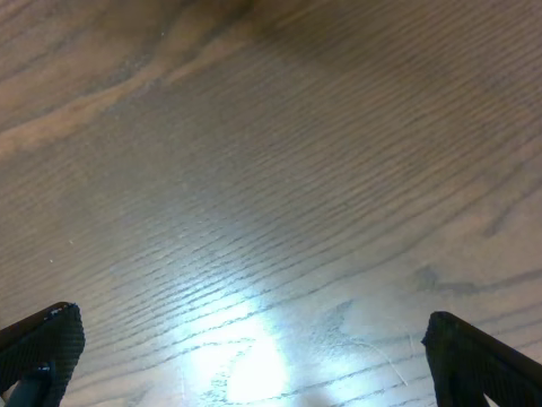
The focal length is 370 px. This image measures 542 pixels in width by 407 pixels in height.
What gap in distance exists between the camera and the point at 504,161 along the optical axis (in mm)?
240

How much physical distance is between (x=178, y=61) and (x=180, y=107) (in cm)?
2.8

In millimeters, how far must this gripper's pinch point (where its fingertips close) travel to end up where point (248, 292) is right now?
157

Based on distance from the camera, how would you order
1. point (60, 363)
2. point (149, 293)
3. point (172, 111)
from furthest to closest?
1. point (149, 293)
2. point (172, 111)
3. point (60, 363)

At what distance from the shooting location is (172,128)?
22.7 cm

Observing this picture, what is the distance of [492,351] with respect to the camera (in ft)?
0.245

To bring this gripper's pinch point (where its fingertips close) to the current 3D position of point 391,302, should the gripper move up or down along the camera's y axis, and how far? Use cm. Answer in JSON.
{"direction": "down", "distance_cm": 3.3}

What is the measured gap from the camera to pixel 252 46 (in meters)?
0.221

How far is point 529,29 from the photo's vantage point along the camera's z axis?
22.6 centimetres

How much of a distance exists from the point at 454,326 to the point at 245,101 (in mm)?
177

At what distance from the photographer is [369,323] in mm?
258

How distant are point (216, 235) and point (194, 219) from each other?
1.8 centimetres

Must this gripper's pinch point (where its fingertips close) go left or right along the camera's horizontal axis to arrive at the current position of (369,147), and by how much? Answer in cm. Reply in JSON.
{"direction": "right", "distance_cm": 6.8}

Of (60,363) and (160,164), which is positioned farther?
(160,164)

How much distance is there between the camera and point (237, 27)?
0.716 ft

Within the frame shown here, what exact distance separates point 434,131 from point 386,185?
4.4cm

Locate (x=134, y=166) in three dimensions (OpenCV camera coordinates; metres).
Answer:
(-0.088, -0.024, 0.231)

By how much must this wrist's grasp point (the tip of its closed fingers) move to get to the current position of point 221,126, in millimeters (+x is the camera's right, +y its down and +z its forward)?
(-26, -83, 134)

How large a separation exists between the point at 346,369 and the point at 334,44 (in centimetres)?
21.8

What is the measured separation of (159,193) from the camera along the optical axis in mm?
235

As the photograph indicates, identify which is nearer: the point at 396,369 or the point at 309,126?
the point at 309,126

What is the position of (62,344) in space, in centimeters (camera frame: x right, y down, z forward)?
(-5.1, 3.4, 8.6)

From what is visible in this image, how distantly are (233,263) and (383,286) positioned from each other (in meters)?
0.103

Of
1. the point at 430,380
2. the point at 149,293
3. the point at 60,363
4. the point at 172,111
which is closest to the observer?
the point at 60,363

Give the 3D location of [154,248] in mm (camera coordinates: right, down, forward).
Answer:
(-78, 30, 241)

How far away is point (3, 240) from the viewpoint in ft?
0.773
